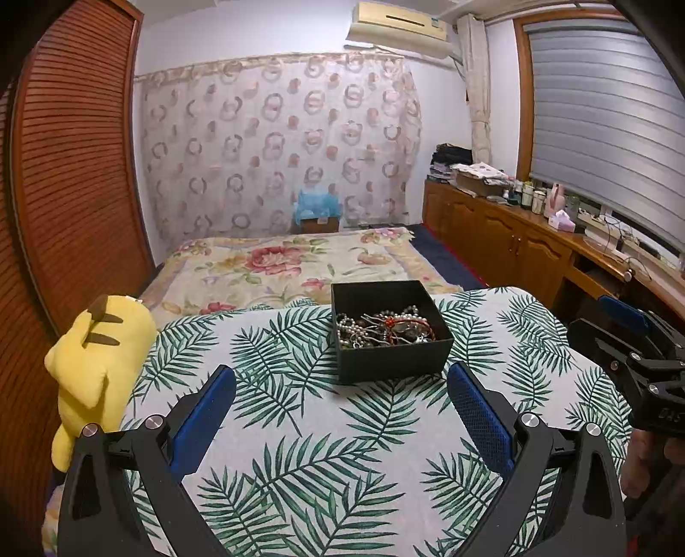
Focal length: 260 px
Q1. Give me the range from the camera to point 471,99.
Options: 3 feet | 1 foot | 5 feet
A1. 5 feet

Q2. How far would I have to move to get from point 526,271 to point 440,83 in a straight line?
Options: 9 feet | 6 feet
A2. 6 feet

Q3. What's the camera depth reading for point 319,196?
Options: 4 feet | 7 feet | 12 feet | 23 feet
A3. 7 feet

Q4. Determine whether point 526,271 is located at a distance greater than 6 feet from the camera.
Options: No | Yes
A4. No

